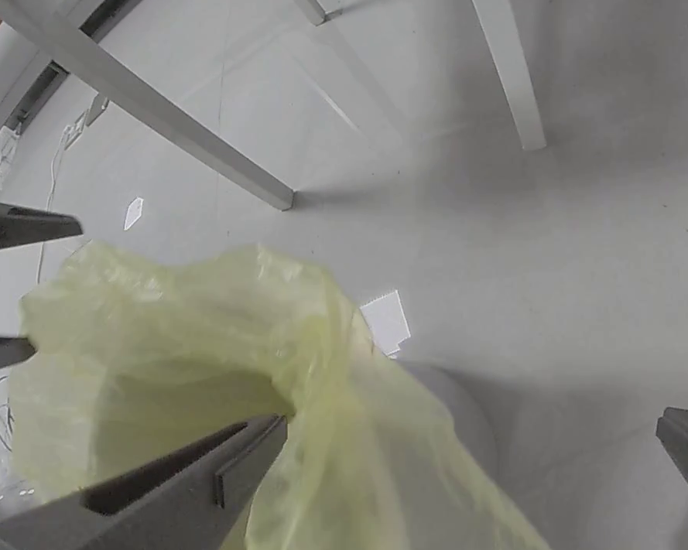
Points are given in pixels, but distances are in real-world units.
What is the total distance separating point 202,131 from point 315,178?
0.163 m

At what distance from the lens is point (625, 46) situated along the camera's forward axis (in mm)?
329

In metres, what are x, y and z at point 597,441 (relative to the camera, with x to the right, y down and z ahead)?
(0.199, 0.147, 0.279)

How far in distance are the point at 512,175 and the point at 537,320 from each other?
0.154 metres

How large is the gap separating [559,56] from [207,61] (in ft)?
2.544

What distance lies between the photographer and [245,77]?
726 mm

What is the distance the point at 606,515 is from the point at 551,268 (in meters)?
0.225

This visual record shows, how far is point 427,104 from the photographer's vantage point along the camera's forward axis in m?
0.464

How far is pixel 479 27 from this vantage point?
45.3 centimetres

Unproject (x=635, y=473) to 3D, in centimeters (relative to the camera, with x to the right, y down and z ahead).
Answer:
(22.2, 17.4, 25.4)

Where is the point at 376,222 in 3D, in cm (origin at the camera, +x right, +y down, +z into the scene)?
(3.6, -6.0, 45.9)

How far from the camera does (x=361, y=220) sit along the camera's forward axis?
0.473m

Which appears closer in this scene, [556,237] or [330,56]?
[556,237]

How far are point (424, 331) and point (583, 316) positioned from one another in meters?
0.154

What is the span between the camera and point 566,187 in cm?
34.0

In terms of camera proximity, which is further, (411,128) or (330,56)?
(330,56)

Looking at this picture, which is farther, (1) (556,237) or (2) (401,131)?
(2) (401,131)

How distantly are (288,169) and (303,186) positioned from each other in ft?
0.155

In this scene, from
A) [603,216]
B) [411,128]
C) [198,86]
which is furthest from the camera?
[198,86]

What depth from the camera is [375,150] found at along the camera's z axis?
48.9cm

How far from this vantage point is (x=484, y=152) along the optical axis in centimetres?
40.3

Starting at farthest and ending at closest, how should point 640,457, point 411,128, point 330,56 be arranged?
point 330,56 → point 411,128 → point 640,457

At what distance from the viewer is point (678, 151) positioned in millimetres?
278
